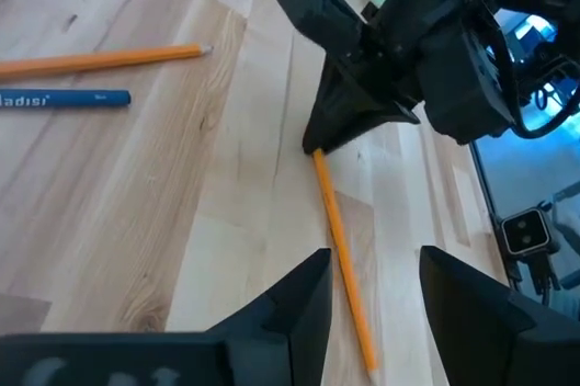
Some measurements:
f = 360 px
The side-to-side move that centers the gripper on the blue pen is 16.3cm left.
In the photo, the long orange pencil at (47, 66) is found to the left of the gripper.
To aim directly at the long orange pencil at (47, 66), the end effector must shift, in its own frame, up.
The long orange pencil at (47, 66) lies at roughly 17.7cm from the camera.
